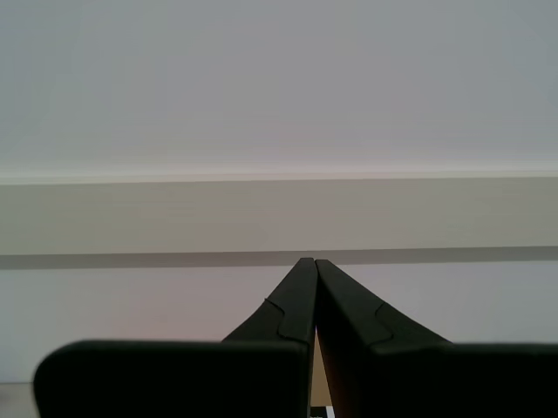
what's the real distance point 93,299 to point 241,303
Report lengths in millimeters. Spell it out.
one hundred eighty-eight millimetres

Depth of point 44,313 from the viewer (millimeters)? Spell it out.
four hundred forty-five millimetres

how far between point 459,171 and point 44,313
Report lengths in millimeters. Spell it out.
five hundred forty-eight millimetres

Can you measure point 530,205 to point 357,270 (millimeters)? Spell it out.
two hundred four millimetres

